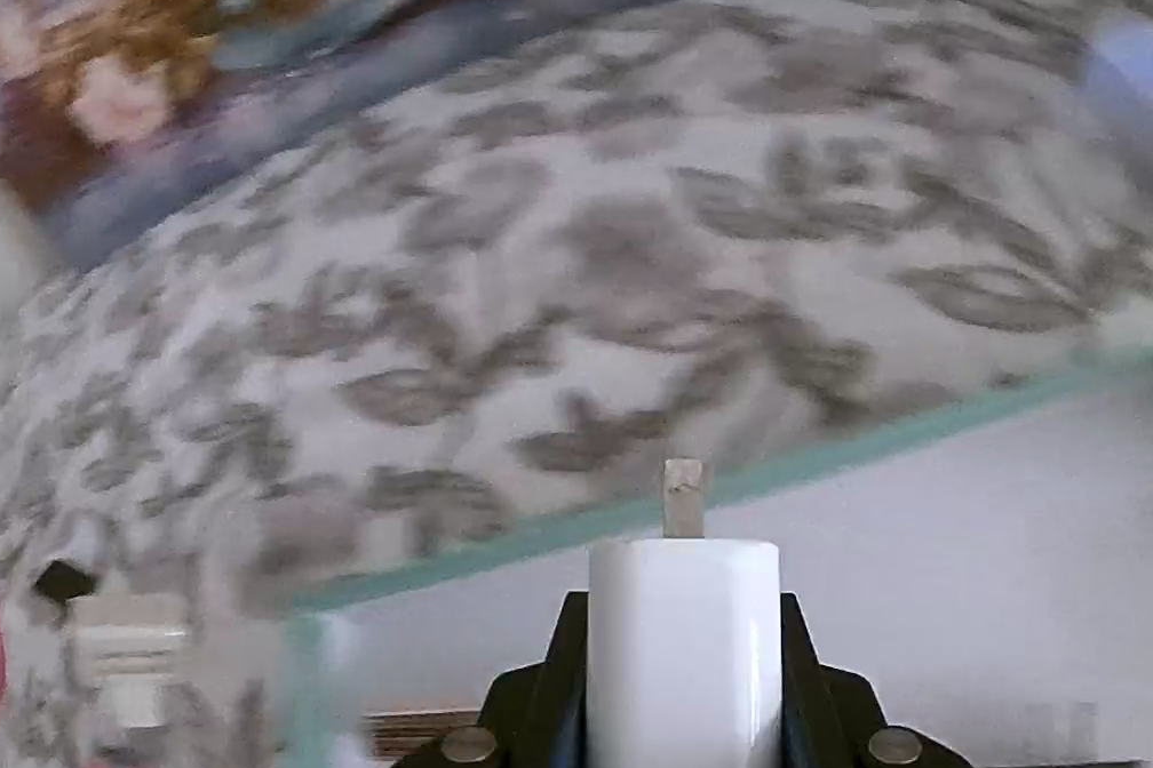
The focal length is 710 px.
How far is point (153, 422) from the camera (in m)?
0.292
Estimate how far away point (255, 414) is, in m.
0.270
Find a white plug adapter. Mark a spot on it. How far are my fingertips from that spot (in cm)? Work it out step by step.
Where the fingertips would meet: pixel (676, 620), depth ≈ 12.9 cm
White plug adapter: pixel (682, 697), depth ≈ 8.4 cm
Forward = object depth − fingertip depth = 8.4 − 12.9 = -4.5 cm
Right of the fingertips ≈ 0.0 cm
Down from the fingertips ≈ -0.3 cm
Distance = √(forward² + right² + down²) = √((-4.5)² + 0.0² + (-0.3)²) = 4.5 cm
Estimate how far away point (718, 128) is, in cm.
27.0
